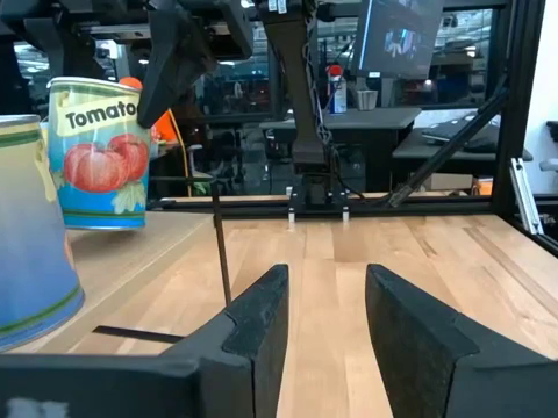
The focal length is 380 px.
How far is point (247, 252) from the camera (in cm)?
61.9
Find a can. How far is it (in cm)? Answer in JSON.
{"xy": [99, 141], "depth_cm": 24.6}
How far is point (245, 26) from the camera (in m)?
0.28
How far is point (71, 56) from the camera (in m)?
0.29
